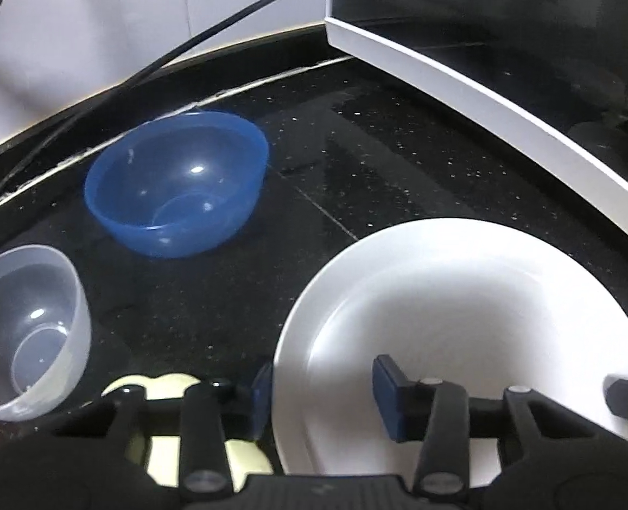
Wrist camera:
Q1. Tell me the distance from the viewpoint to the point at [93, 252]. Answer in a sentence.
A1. The camera is separated from the point at [93, 252] by 21.9 centimetres.

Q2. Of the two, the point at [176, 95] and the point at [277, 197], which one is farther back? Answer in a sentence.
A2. Comparing the point at [277, 197] and the point at [176, 95], the more distant object is the point at [176, 95].

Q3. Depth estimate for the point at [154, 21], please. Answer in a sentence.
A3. The depth of the point at [154, 21] is 27.3 centimetres.

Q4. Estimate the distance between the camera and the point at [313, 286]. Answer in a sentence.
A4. The camera sees the point at [313, 286] at a depth of 18.3 centimetres.

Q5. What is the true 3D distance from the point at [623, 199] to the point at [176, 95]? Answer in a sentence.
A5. Measured in 3D, the distance from the point at [623, 199] to the point at [176, 95] is 34.4 centimetres.

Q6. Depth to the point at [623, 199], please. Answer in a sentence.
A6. From where the picture was taken, the point at [623, 199] is about 18.4 centimetres away.

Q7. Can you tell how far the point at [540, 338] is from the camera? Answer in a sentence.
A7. Seen from the camera, the point at [540, 338] lies at a depth of 17.7 centimetres.

